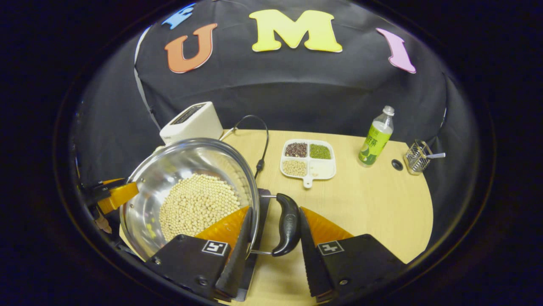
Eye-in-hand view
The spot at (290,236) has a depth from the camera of 0.100 m.
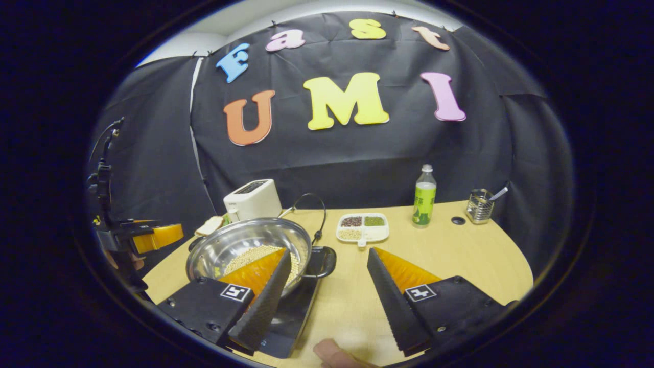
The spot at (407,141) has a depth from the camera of 0.628 m.
